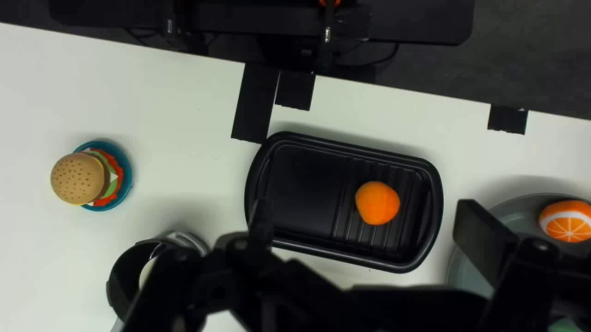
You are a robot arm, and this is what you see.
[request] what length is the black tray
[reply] 27 cm
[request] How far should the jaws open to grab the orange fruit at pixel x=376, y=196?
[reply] 5 cm
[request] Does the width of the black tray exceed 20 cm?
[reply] No
